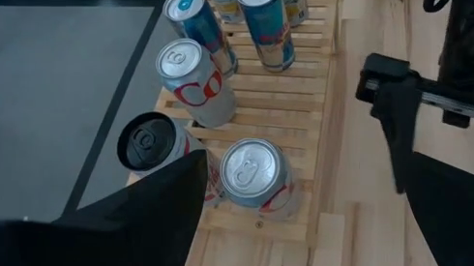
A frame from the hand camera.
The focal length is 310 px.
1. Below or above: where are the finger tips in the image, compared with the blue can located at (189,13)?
below
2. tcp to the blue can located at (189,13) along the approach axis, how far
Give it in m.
0.278
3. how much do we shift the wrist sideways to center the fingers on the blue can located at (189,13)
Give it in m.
left: 0.120
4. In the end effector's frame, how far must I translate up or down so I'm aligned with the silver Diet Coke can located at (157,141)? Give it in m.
down: 0.056
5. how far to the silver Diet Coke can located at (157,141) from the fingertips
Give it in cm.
19.4
